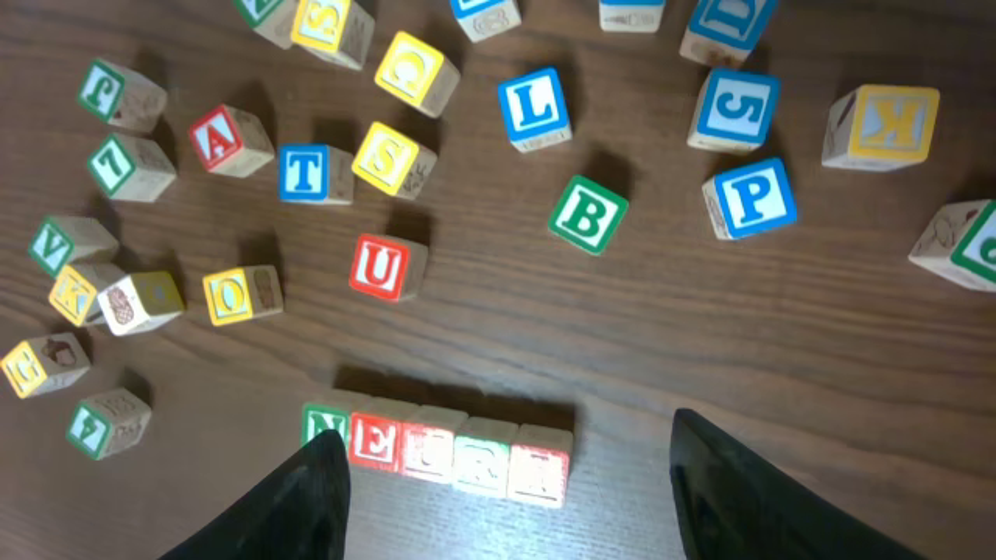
- Distance of the yellow-faced cube from the lens? Reply in plain English.
- Close to 10.5 inches.
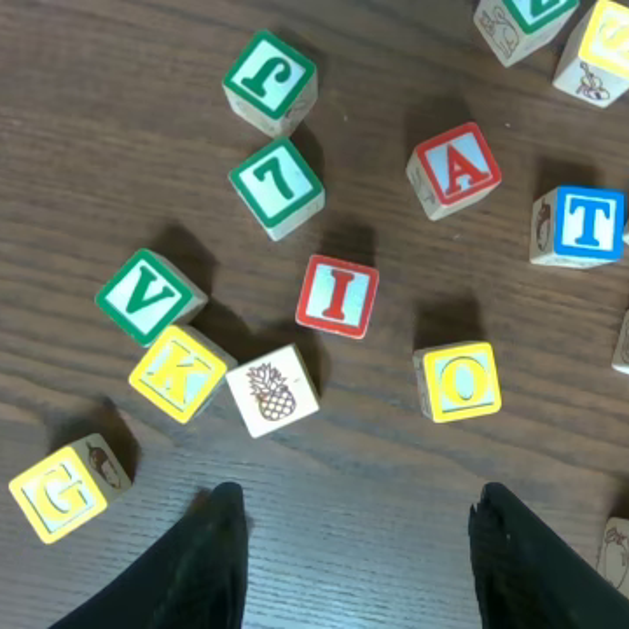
- Distance of the pineapple-picture cube from the lens? Reply in plain English.
- Close to 9.2 inches.
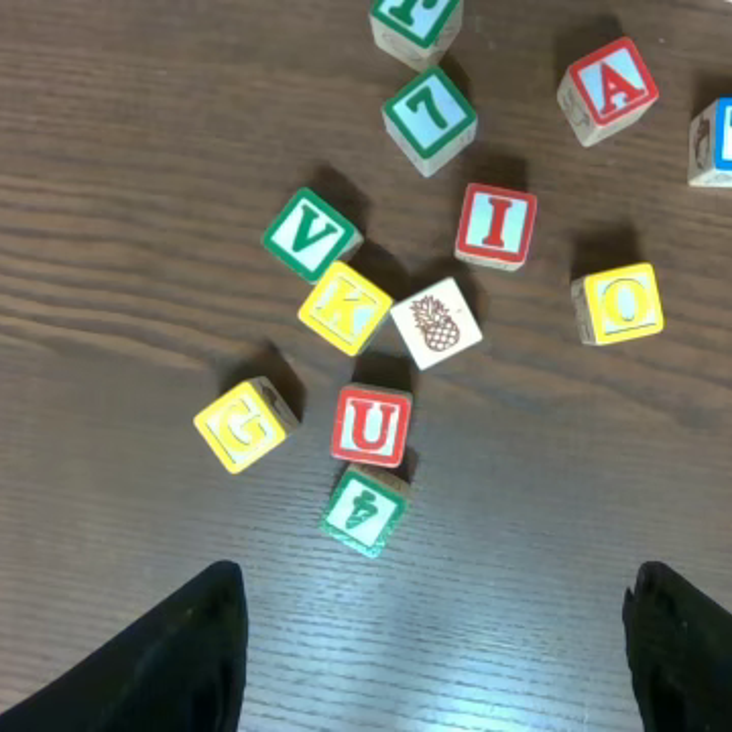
- Distance of the cube from the lens? Reply in plain English.
- Close to 10.7 inches.
